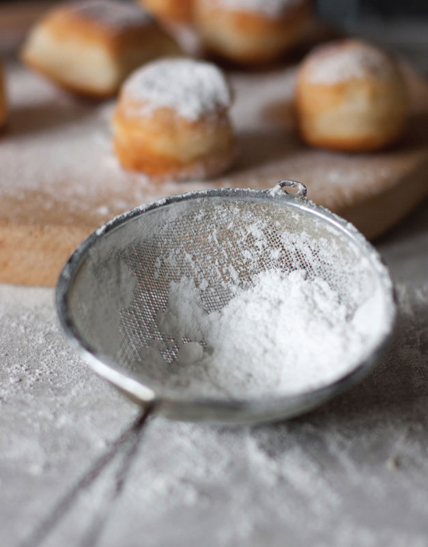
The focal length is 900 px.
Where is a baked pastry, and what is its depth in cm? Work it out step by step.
Position in the image: (174, 120)
Endpoints: (136, 71), (218, 172)
Size in the image = √((218 − 136)² + (172 − 71)²) = 130 px
Physical size ≈ 5.0 cm
Distance from the camera = focal length × physical size / size in the image = 900 × 5.0 / 130 = 34.6 cm
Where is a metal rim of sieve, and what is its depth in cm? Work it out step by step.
Position in the image: (216, 404)
Endpoints: (66, 336), (394, 303)
Size in the image = √((394 − 66)² + (336 − 303)²) = 330 px
Physical size ≈ 8.9 cm
Distance from the camera = focal length × physical size / size in the image = 900 × 8.9 / 330 = 24.3 cm
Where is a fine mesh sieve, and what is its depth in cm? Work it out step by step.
Position in the image: (215, 268)
Endpoints: (59, 314), (381, 262)
Size in the image = √((381 − 59)² + (314 − 262)²) = 326 px
Physical size ≈ 10.4 cm
Distance from the camera = focal length × physical size / size in the image = 900 × 10.4 / 326 = 28.7 cm
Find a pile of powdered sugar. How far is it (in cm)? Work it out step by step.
Position in the image: (262, 338)
Endpoints: (143, 350), (385, 325)
Size in the image = √((385 − 143)² + (350 − 325)²) = 243 px
Physical size ≈ 7.5 cm
Distance from the camera = focal length × physical size / size in the image = 900 × 7.5 / 243 = 27.8 cm
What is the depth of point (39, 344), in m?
0.30
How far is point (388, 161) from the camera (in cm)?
36.5
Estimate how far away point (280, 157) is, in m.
0.37
